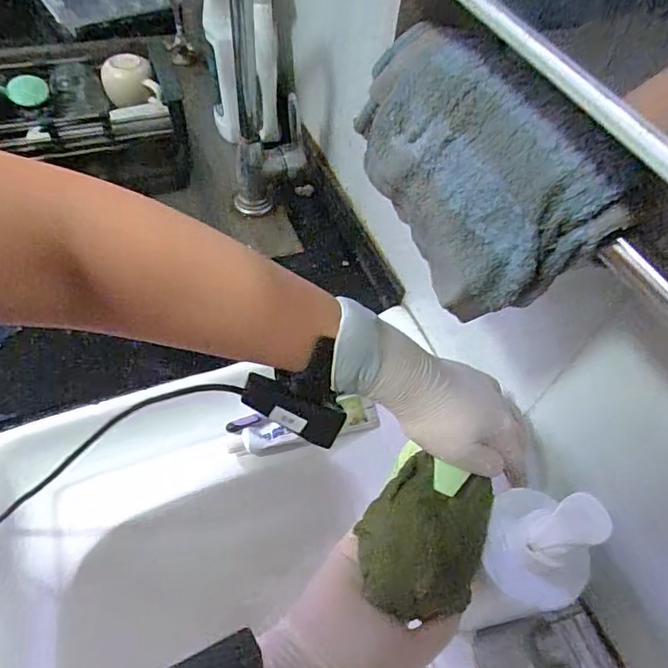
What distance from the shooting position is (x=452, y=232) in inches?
10.60

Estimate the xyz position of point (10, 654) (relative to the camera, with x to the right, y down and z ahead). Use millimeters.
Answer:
(-280, 278, 435)

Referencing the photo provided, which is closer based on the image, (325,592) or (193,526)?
(325,592)

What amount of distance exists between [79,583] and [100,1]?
96.6cm

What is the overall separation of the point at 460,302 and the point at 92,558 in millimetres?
435

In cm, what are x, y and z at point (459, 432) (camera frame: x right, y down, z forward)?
(8.1, 6.3, 32.4)

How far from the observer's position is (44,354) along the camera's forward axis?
0.565m

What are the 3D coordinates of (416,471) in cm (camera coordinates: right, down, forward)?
(5.8, 9.7, 35.3)

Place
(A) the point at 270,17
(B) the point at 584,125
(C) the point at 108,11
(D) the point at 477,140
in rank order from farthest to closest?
1. (C) the point at 108,11
2. (A) the point at 270,17
3. (D) the point at 477,140
4. (B) the point at 584,125

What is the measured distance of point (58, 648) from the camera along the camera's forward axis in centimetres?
44.9

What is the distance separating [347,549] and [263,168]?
1.684 ft

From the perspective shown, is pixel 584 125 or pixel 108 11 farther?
pixel 108 11

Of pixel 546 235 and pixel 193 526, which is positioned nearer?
pixel 546 235

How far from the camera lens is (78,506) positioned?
1.639 feet

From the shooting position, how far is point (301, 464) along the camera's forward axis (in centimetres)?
54.4

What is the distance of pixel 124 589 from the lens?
481mm

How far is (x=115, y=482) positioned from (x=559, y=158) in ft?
1.627

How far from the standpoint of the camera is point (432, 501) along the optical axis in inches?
12.99

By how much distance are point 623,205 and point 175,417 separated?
461mm

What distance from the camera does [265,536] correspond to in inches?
20.41

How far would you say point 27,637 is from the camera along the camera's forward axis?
444 mm

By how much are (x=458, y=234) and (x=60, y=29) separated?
104.2 cm

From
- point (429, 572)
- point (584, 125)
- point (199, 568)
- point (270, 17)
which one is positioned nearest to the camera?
point (584, 125)
